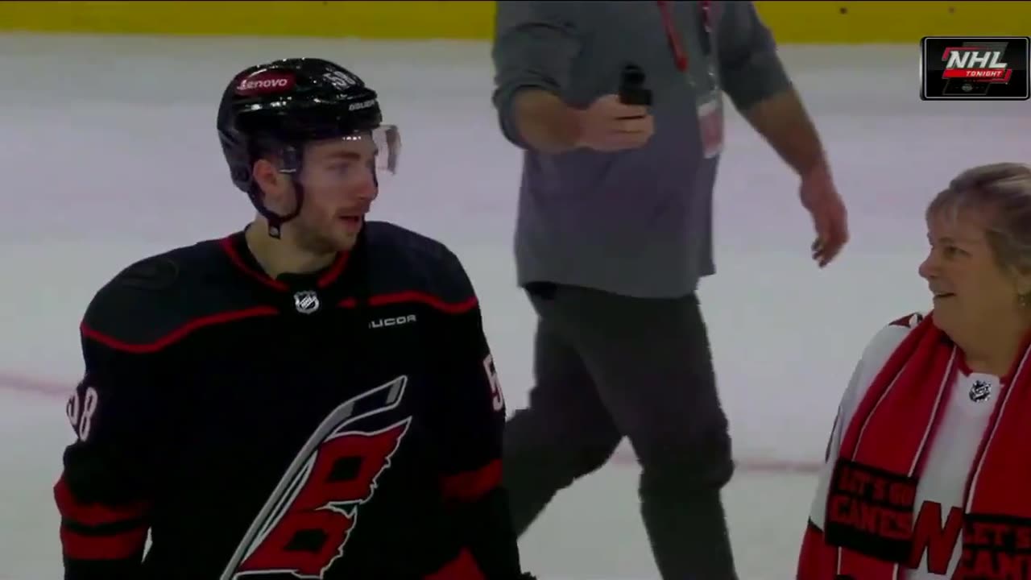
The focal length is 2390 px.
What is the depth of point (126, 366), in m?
3.243
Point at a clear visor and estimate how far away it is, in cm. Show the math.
Location: (348, 158)
Opposite edges: (283, 171), (400, 145)
Span in pixels = √((400 − 283)² + (171 − 145)²) = 120 px
Real span ≈ 16.9 cm
Distance = focal length × real span ÷ span in pixels = 2390 × 16.9 ÷ 120 = 336.6 cm
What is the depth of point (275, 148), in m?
3.302
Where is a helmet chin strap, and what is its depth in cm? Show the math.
Location: (298, 194)
Opposite edges: (271, 237), (296, 147)
Span in pixels = √((296 − 271)² + (237 − 147)²) = 93 px
Real span ≈ 12.8 cm
Distance = focal length × real span ÷ span in pixels = 2390 × 12.8 ÷ 93 = 328.9 cm
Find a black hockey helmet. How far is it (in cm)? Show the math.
Location: (296, 120)
Opposite edges: (220, 138), (378, 101)
Span in pixels = √((378 − 220)² + (138 − 101)²) = 162 px
Real span ≈ 22.6 cm
Distance = focal length × real span ÷ span in pixels = 2390 × 22.6 ÷ 162 = 333.4 cm
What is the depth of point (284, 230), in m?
3.345
